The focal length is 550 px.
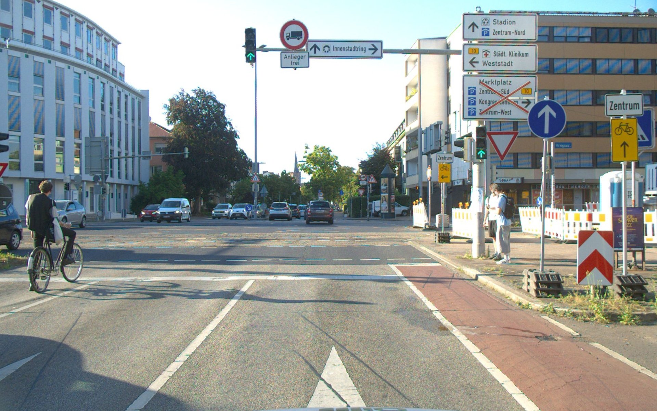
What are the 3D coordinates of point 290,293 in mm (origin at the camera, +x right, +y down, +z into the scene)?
(-740, 1466, 9306)

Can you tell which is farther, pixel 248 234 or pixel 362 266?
pixel 248 234

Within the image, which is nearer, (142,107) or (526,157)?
(526,157)

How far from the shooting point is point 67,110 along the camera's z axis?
58.0m

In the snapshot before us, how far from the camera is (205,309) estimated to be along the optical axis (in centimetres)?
774

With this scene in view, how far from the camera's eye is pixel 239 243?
62.8ft

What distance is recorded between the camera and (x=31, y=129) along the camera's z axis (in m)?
54.1

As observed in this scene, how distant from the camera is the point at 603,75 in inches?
2055

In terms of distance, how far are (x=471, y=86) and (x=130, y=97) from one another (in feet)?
219

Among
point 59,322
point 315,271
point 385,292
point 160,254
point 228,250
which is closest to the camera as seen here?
point 59,322

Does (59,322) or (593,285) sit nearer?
(59,322)

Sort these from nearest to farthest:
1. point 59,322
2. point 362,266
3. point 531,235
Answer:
point 59,322 → point 362,266 → point 531,235

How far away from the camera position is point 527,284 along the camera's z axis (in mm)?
9161

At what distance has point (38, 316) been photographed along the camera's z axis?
735 cm

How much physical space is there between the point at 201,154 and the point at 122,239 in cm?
5760

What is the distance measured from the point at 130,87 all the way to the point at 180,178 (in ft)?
44.9

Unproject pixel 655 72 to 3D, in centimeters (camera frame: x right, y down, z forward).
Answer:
(3067, -1173, 5267)

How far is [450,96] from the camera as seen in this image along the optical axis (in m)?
57.1

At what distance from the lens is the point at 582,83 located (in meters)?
52.0

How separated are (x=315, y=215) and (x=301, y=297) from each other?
25.2 meters

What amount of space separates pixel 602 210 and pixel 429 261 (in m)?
10.9

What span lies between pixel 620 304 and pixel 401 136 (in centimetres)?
6794

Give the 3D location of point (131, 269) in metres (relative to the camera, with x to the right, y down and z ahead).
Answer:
(-4.61, 1.45, 12.55)
